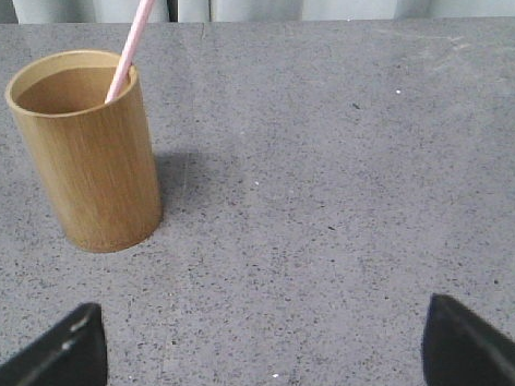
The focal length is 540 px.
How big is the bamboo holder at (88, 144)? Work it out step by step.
Real size: about 14.5 cm
Edge pixels: (58, 54), (138, 241)
Size in the image = sqrt((138 - 58)^2 + (241 - 54)^2) = 203 px
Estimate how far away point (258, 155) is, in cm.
49.4
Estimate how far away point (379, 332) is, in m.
0.360
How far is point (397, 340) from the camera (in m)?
0.355
